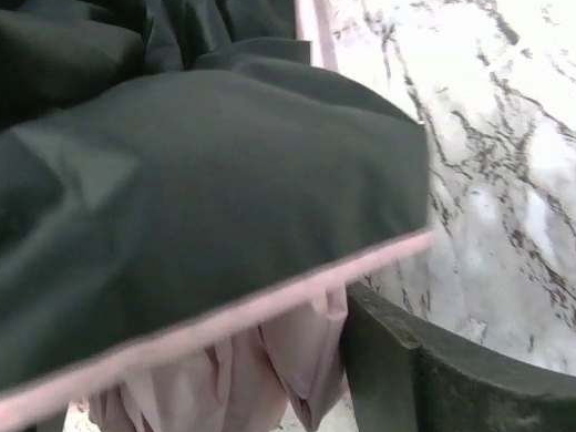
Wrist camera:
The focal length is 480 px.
(1) Tell me the distance from the camera to the point at column 126, row 244.
Solution: 6.6 centimetres
(2) What's the z-distance of the point at column 398, row 61 from the camera?
Solution: 14.5 centimetres
(3) Can you measure the point at column 568, row 388 to the point at column 398, row 61?
Solution: 10.4 centimetres
(4) Estimate the distance between the camera and the point at column 274, row 362.
Solution: 12.5 centimetres
